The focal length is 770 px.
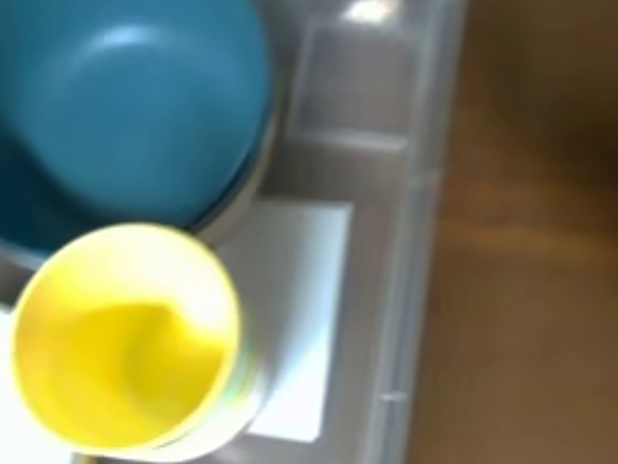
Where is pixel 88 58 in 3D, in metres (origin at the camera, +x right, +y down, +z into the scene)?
(-0.117, -0.093, 0.409)

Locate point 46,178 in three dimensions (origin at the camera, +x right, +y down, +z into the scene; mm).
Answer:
(-135, -28, 397)

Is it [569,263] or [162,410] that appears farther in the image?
[569,263]

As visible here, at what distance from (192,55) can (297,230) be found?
10.9cm

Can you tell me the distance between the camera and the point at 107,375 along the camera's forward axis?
282 millimetres

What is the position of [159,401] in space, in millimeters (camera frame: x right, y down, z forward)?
(-55, 62, 285)

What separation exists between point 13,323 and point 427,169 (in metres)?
0.157

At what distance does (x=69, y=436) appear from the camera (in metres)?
0.248

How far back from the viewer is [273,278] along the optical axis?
0.416 m

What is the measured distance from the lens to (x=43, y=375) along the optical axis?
0.259 metres

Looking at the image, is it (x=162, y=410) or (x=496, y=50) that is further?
(x=496, y=50)

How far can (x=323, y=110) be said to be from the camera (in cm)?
43.9

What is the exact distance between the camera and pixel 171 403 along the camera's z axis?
0.934ft

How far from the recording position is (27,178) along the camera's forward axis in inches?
15.36

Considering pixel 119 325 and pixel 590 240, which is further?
pixel 590 240

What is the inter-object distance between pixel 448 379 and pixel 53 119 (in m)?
0.246

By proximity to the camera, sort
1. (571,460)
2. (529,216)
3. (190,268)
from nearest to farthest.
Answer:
1. (190,268)
2. (571,460)
3. (529,216)

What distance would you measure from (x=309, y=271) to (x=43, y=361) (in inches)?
7.04

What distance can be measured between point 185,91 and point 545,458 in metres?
0.261

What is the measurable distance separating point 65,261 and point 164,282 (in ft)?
0.119

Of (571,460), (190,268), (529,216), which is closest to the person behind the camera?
(190,268)

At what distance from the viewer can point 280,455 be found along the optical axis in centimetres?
39.2

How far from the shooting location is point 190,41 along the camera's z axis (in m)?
0.401
